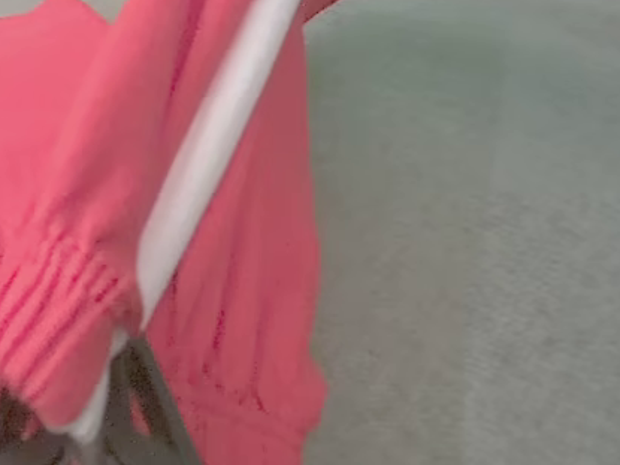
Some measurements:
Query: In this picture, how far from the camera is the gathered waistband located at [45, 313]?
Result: 82 millimeters
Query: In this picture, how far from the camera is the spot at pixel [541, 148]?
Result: 334 millimeters
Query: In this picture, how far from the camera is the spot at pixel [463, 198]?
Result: 300 millimeters
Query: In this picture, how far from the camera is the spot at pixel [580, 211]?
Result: 311 millimeters
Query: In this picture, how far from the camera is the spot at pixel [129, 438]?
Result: 80 millimeters
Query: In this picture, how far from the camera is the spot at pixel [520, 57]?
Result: 386 millimeters
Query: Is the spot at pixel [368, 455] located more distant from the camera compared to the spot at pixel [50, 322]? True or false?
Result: True
